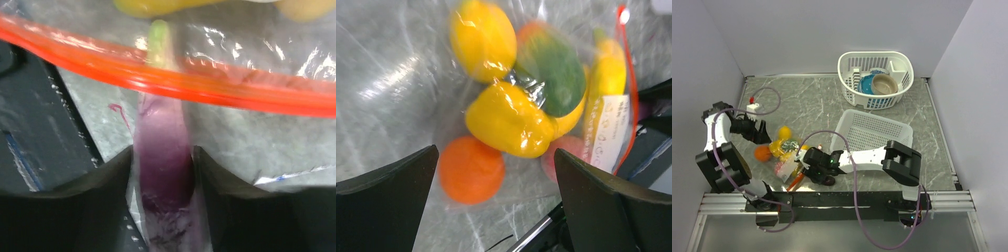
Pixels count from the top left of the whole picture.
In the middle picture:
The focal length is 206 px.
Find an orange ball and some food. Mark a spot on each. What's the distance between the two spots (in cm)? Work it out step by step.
Orange ball: at (471, 171), depth ≈ 20.4 cm
Food: at (510, 121), depth ≈ 19.9 cm
Difference in the image plane ≈ 6.2 cm
Depth difference = 20.4 - 19.9 = 0.5 cm
Total distance = √(difference in the image plane² + depth difference²) = √(6.2² + 0.5²) = 6.2 cm
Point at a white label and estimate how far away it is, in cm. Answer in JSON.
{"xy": [612, 131], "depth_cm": 24.1}
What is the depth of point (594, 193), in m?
0.09
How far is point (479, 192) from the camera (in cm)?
21.2
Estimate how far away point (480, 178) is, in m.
0.21
